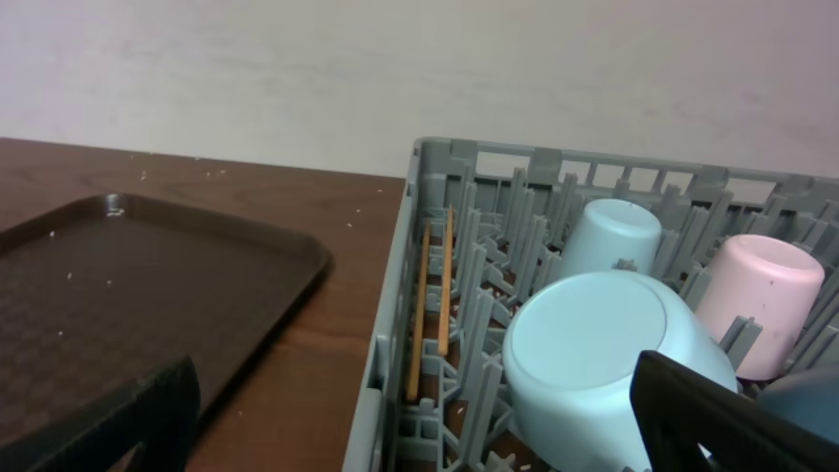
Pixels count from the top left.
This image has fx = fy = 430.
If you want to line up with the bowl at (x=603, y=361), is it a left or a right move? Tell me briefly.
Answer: Measured against the claw, the bowl at (x=603, y=361) lies right.
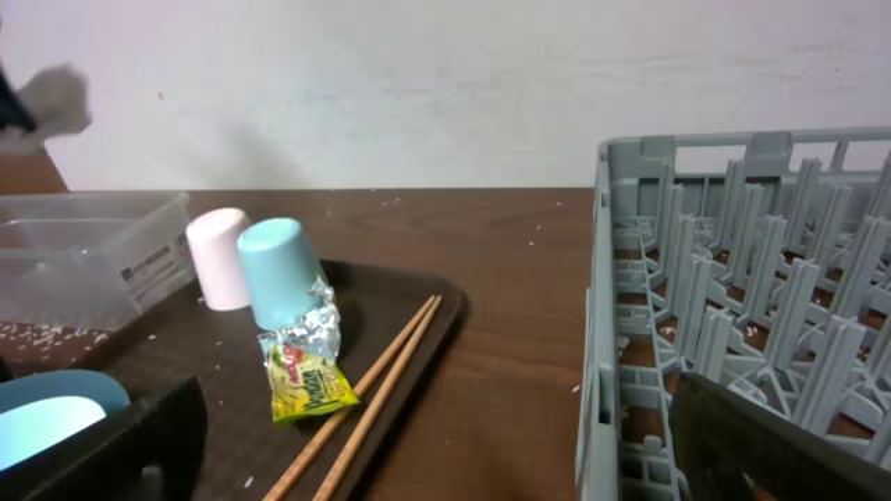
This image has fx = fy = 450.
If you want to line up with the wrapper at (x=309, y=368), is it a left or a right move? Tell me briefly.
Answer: Measured against the claw, the wrapper at (x=309, y=368) lies left.
